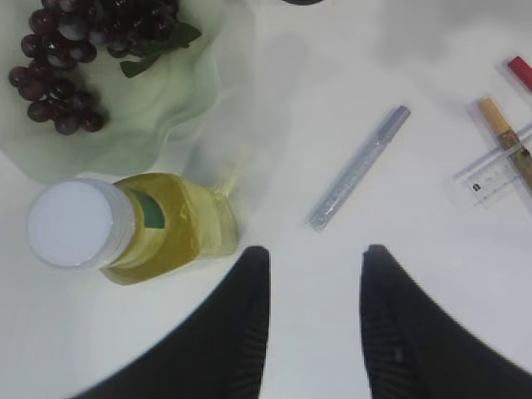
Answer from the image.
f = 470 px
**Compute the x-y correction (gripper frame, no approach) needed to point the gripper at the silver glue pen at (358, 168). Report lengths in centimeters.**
It's 4.0 cm to the right and 8.0 cm down in the gripper's frame.

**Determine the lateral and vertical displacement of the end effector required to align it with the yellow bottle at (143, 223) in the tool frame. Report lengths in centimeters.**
To center the yellow bottle at (143, 223) on the tool axis, the gripper moves 8.1 cm to the left and 3.9 cm down.

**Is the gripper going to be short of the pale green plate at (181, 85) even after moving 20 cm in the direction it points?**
Yep

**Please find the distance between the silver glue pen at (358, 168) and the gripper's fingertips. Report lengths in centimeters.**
About 27.8 cm straight-line.

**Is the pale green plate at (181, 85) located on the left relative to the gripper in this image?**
Yep

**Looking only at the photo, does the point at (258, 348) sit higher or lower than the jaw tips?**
The point at (258, 348) is lower in the photo.

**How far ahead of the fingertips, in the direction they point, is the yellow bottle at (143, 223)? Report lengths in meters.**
Something like 0.097 m.

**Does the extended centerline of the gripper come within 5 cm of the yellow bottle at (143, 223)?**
Nope

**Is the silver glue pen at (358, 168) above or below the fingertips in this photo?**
The silver glue pen at (358, 168) appears above the fingertips in the photo.

